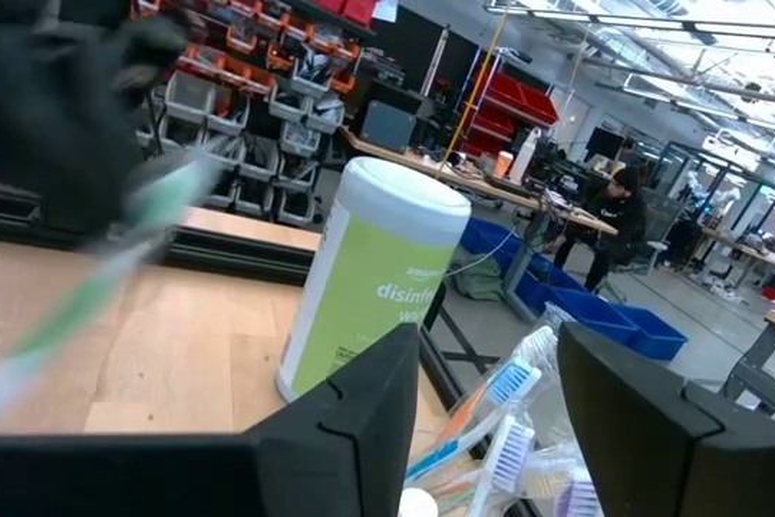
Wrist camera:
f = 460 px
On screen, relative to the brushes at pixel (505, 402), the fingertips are higher.
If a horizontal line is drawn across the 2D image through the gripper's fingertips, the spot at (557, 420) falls below it.
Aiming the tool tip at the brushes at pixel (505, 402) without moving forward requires 21 millimeters right and 94 millimeters down.
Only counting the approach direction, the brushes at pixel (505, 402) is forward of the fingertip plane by 98 millimeters.
